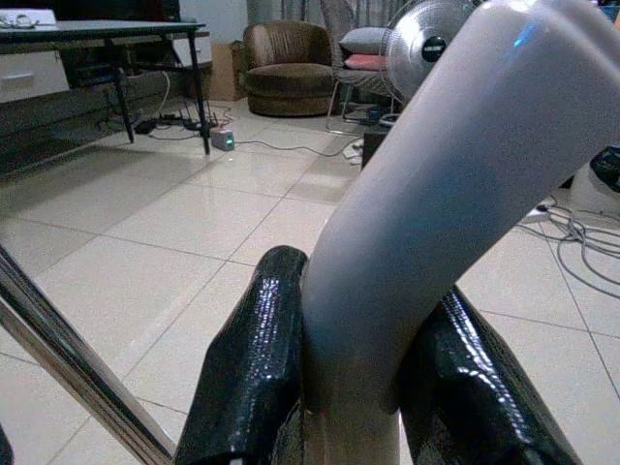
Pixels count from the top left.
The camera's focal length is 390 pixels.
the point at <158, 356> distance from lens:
88 cm
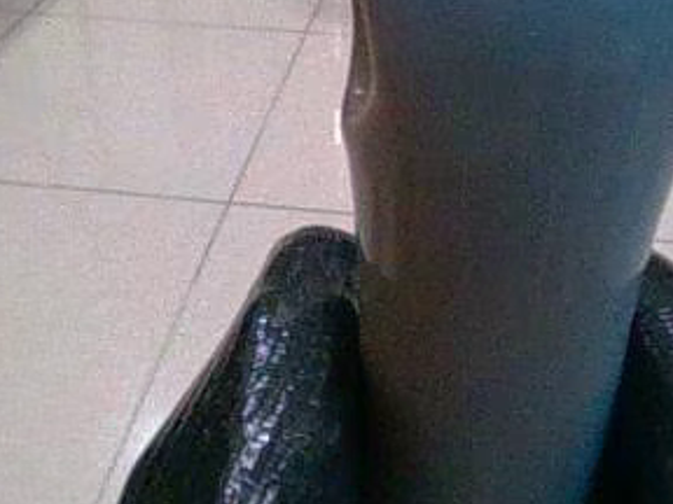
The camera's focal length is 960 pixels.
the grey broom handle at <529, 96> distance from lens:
6 cm
